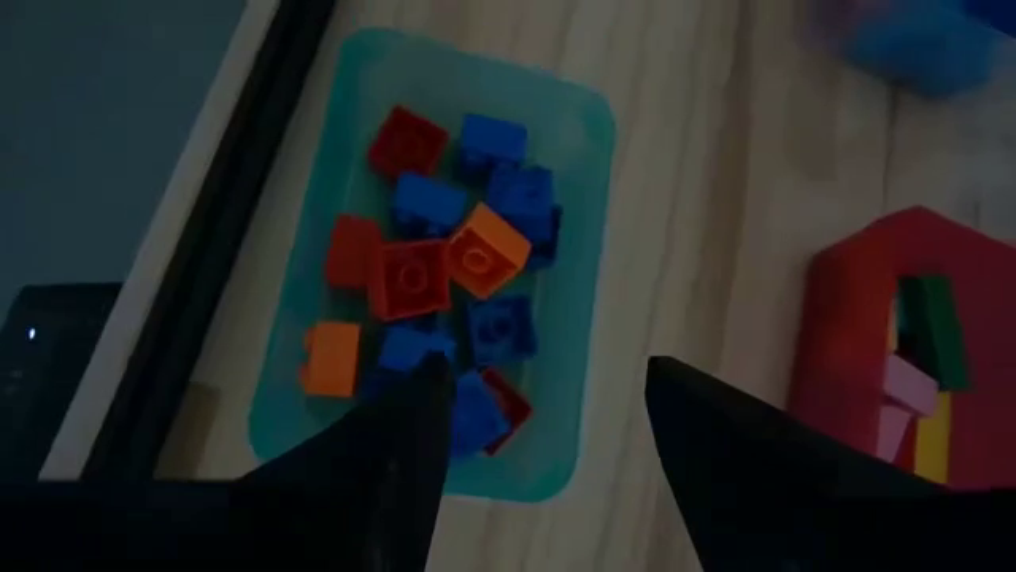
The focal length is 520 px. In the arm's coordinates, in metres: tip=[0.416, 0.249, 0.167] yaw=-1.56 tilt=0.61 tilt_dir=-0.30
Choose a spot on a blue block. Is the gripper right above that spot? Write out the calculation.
Blue block: pixel (502, 331)
Spot straight below the gripper: (477, 397)
Error right in the picture ≈ 0.014 m
Error up in the picture ≈ 0.033 m
Picture right, in the arm's axes = (cos(yaw), sin(yaw)) = (cos(-1.56), sin(-1.56)) = (0.011, -1.000)
Picture up, in the arm's axes = (-sin(yaw), cos(yaw)) = (1.000, 0.011)
Move = error right · picture right + error up · picture up = 0.014 · (0.011, -1.000) + 0.033 · (1.000, 0.011) = (0.033, -0.014) m
New position = tip + move = (0.416, 0.249) + (0.033, -0.014) = (0.449, 0.235) m
Length of the move = √(0.033² + (-0.014)²) = 0.036 m
Lined up (within 0.02 m)? 0.036 ≥ 0.02, so no
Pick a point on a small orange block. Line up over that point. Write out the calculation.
Small orange block: pixel (329, 340)
Spot straight below the gripper: (477, 397)
Error right in the picture ≈ -0.065 m
Error up in the picture ≈ 0.024 m
Picture right, in the arm's axes = (cos(yaw), sin(yaw)) = (cos(-1.56), sin(-1.56)) = (0.011, -1.000)
Picture up, in the arm's axes = (-sin(yaw), cos(yaw)) = (1.000, 0.011)
Move = error right · picture right + error up · picture up = -0.065 · (0.011, -1.000) + 0.024 · (1.000, 0.011) = (0.023, 0.065) m
New position = tip + move = (0.416, 0.249) + (0.023, 0.065) = (0.439, 0.314) m
Length of the move = √(0.023² + 0.065²) = 0.069 m
Already lined up (within 0.02 m)? 0.069 ≥ 0.02, so no
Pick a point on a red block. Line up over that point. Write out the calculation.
Red block: pixel (410, 142)
Spot straight below the gripper: (477, 397)
Error right in the picture ≈ -0.035 m
Error up in the picture ≈ 0.125 m
Picture right, in the arm's axes = (cos(yaw), sin(yaw)) = (cos(-1.56), sin(-1.56)) = (0.011, -1.000)
Picture up, in the arm's axes = (-sin(yaw), cos(yaw)) = (1.000, 0.011)
Move = error right · picture right + error up · picture up = -0.035 · (0.011, -1.000) + 0.125 · (1.000, 0.011) = (0.125, 0.036) m
New position = tip + move = (0.416, 0.249) + (0.125, 0.036) = (0.541, 0.285) m
Length of the move = √(0.125² + 0.036²) = 0.130 m
Already lined up (within 0.02 m)? 0.130 ≥ 0.02, so no
